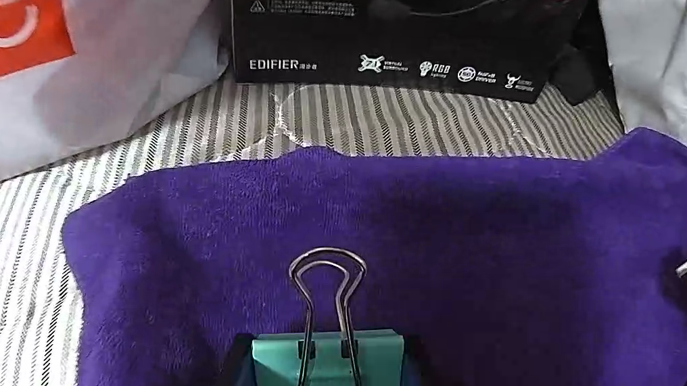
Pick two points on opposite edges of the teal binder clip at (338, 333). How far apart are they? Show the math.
Actual size ~ 3.7 cm
Endpoints: (261, 335), (396, 333)
Apparent size = sqrt((396 - 261)**2 + (335 - 333)**2) = 135 px
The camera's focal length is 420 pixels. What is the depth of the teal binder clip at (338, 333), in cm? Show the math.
Distance from the camera = focal length * actual size / apparent size = 420 * 3.7 / 135 = 11.5 cm
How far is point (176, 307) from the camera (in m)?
0.137
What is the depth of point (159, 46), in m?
0.174
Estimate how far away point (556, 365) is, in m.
0.154
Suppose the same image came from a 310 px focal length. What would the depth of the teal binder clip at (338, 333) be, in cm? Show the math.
Distance from the camera = focal length * actual size / apparent size = 310 * 3.7 / 135 = 8.5 cm
